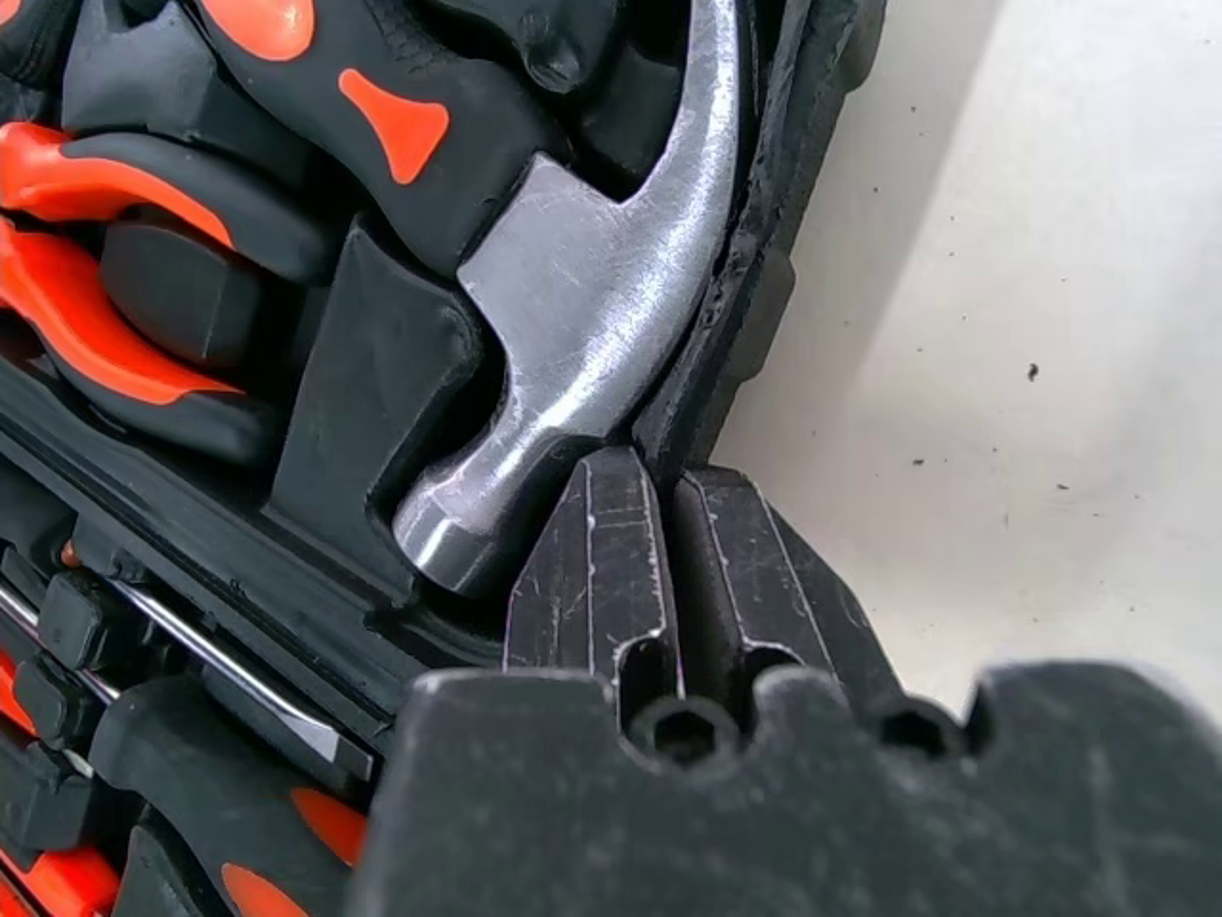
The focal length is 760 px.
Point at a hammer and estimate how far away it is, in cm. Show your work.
Location: (575, 325)
Endpoints: (401, 549), (741, 57)
Span in the image = √((741 − 401)² + (549 − 57)²) = 598 px
Real span ≈ 8.1 cm
Depth = focal length × real span ÷ span in the image = 760 × 8.1 ÷ 598 = 10.3 cm
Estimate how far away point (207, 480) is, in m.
0.131
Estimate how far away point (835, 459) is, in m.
0.119
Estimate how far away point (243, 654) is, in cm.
13.3
